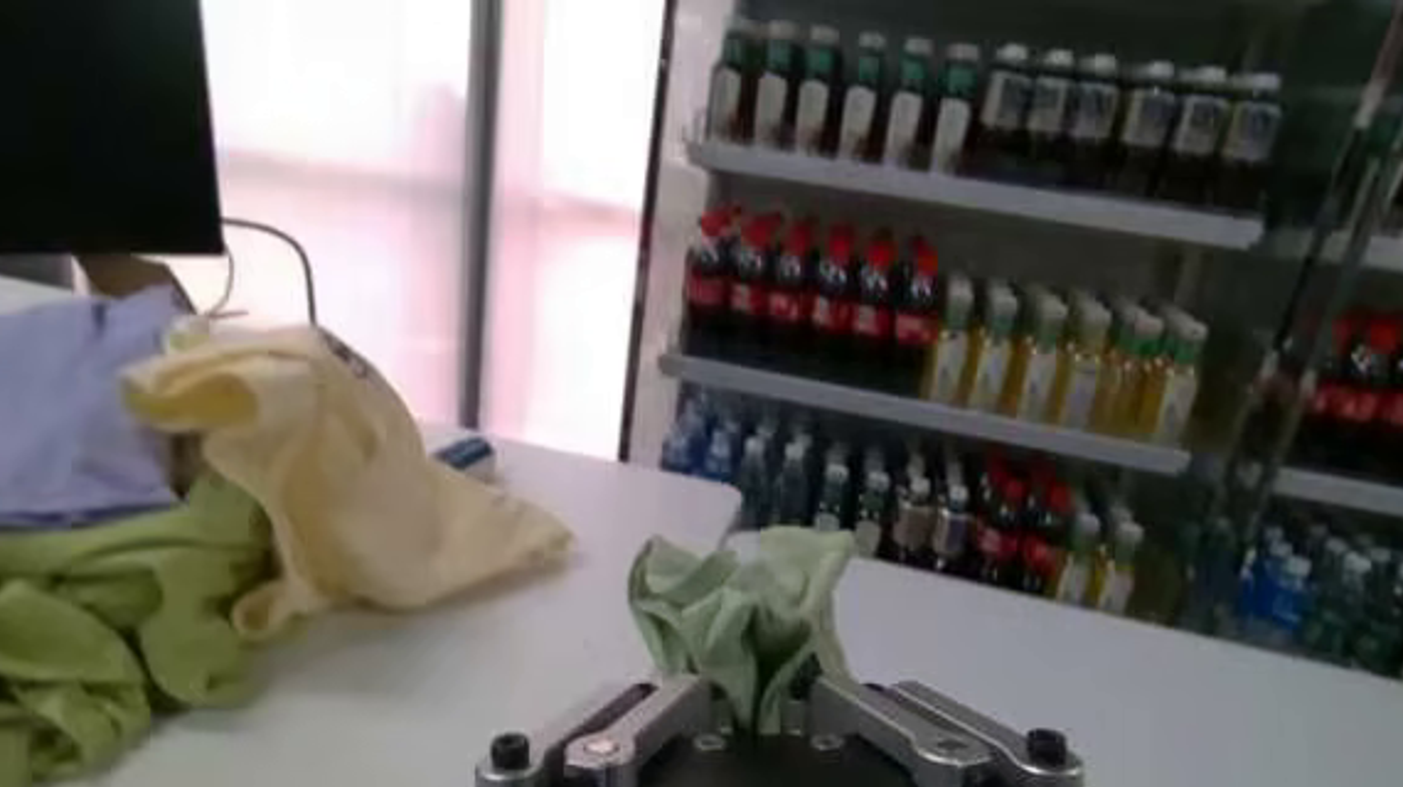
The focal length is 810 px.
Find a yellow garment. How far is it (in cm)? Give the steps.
Location: (331, 483)
Edge pixels: (283, 327), (416, 609)
Apparent size = √((416 − 283)² + (609 − 327)²) = 312 px
True size ≈ 17.5 cm
Depth = focal length × true size ÷ apparent size = 810 × 17.5 ÷ 312 = 45.4 cm
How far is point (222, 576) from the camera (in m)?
0.402
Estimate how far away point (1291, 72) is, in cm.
120.4
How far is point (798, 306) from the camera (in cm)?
137.6
